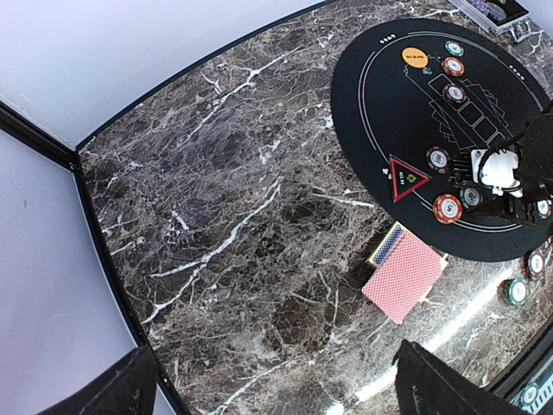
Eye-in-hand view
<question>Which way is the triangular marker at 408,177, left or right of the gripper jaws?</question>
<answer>Right</answer>
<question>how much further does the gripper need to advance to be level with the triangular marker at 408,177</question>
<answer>31 cm</answer>
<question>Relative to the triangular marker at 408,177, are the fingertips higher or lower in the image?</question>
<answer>Lower</answer>
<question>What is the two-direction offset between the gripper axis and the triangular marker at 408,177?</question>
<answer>19 cm right and 3 cm down</answer>
